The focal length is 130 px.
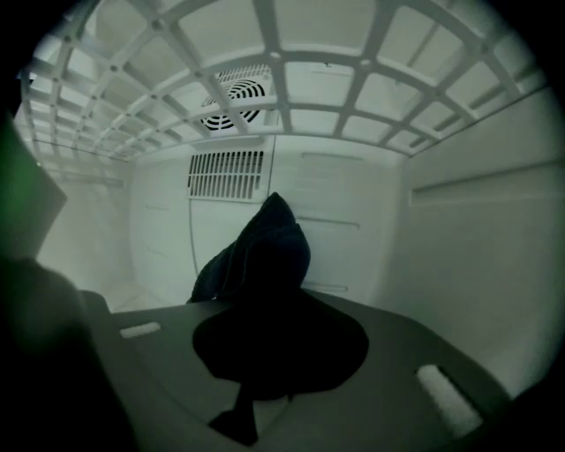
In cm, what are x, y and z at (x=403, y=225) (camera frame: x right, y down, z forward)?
(9.9, 0.2, 9.0)

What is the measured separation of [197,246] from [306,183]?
0.133m

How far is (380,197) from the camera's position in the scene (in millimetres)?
105

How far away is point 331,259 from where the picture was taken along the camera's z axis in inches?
4.52

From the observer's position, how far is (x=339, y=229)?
4.44 inches

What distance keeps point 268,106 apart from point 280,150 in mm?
54

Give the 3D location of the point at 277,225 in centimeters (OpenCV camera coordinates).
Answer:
(-0.7, 0.2, 10.9)

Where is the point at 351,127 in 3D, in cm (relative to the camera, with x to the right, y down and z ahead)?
(6.2, -8.9, 10.1)

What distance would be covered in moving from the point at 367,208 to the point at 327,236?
0.044 metres

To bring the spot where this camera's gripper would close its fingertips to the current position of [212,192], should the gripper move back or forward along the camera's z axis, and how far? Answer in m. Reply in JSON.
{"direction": "forward", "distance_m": 0.021}

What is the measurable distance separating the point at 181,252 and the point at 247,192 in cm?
10.9

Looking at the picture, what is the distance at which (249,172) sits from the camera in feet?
0.399

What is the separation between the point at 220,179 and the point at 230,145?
0.125ft

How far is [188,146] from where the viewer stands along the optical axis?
5.07 inches

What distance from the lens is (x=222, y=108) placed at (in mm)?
63

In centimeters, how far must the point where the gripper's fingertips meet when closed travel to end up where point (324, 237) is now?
5.9

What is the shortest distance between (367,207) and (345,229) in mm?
29

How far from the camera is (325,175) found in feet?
0.368

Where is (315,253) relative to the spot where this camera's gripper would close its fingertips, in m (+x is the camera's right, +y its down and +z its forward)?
(0.034, -0.026, 0.010)

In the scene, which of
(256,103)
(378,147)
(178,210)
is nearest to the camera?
(256,103)

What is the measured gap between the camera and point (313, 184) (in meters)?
0.114

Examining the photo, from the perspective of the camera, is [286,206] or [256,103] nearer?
[256,103]

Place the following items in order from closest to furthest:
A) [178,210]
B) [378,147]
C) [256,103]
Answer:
[256,103]
[378,147]
[178,210]

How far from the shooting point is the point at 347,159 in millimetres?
108

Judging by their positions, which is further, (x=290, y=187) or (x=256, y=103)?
(x=290, y=187)

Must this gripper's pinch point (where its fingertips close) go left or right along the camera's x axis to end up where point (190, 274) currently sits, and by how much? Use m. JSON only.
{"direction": "left", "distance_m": 0.106}
